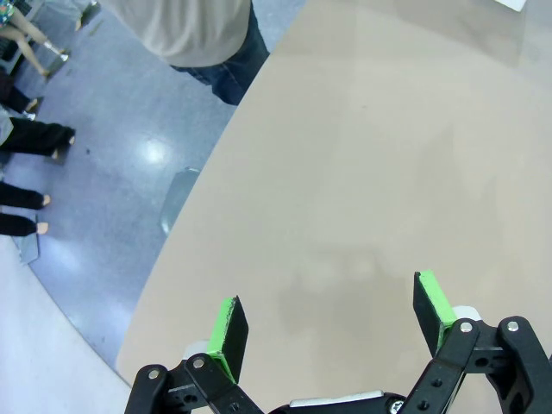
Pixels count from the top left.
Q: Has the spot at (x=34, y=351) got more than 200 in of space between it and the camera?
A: no
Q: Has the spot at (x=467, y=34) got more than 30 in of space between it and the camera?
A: no
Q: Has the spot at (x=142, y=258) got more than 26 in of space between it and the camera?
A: yes
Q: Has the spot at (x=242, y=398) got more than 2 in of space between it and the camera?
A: yes
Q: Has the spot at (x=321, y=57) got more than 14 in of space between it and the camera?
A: yes
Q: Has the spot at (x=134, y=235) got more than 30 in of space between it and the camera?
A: yes
